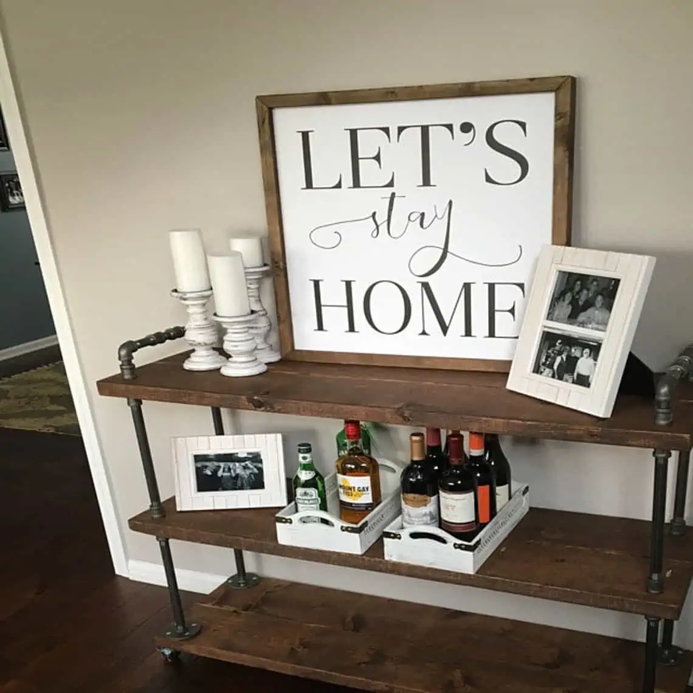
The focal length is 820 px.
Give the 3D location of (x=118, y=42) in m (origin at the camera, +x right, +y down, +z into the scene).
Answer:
(-0.55, -0.74, 1.99)

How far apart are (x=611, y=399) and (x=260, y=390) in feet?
2.35

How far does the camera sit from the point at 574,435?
141 centimetres

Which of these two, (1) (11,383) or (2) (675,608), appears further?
(1) (11,383)

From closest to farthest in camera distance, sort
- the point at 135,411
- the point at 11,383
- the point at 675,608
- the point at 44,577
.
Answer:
the point at 675,608 < the point at 135,411 < the point at 44,577 < the point at 11,383

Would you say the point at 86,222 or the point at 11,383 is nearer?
the point at 86,222

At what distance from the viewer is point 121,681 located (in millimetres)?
2115

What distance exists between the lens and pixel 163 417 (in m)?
2.29

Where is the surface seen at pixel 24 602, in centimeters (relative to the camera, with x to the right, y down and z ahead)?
(-100, 79, 254)

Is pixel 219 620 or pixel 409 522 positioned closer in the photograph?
pixel 409 522

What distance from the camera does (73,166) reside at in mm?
2162

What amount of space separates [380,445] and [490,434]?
32cm

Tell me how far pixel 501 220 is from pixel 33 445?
301 centimetres

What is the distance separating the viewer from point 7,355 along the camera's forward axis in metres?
5.58

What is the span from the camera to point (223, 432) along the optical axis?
7.27 feet

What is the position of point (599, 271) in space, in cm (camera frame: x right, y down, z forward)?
(46, -14, 148)

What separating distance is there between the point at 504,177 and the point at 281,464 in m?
0.86

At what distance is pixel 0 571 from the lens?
9.02 feet

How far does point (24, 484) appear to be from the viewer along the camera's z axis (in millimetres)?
3488

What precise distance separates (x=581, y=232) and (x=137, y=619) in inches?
65.4

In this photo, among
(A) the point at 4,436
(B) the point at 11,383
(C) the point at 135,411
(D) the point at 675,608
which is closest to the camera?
(D) the point at 675,608

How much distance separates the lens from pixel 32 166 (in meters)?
2.21

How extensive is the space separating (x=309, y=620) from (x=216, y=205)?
1074mm
